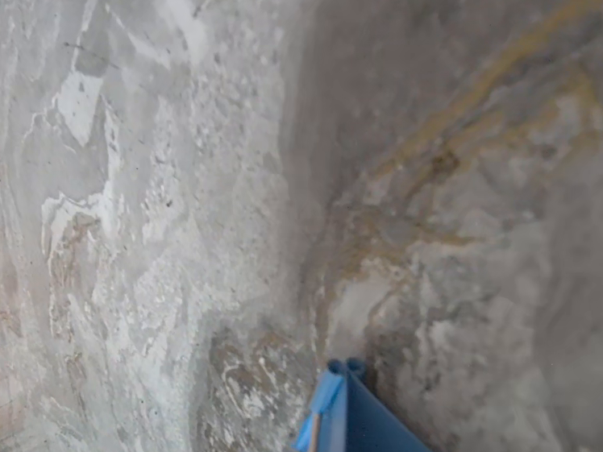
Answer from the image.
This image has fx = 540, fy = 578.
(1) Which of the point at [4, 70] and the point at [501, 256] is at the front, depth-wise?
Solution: the point at [501, 256]
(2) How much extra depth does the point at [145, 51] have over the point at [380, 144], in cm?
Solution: about 4.6 centimetres
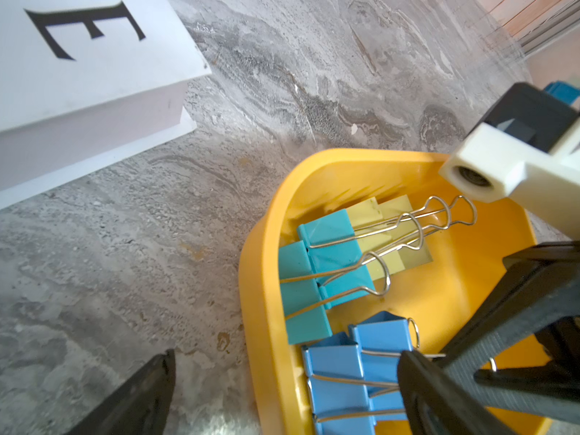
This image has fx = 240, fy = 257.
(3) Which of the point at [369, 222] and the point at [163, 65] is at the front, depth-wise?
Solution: the point at [163, 65]
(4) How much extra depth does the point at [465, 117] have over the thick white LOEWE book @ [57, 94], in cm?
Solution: about 25.1 centimetres
